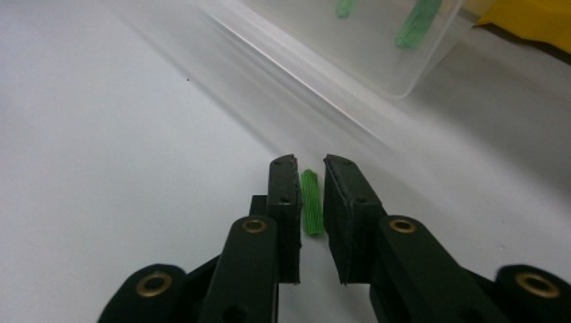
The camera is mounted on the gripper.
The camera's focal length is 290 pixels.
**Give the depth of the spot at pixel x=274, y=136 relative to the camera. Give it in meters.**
0.127 m

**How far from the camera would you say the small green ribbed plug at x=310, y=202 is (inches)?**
4.0 in

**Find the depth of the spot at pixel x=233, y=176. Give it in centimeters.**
12.0 cm

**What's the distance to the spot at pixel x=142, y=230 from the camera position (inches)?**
4.5 in

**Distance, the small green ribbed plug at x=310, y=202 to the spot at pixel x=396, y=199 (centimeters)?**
3.6 cm

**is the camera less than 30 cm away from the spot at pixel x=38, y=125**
yes

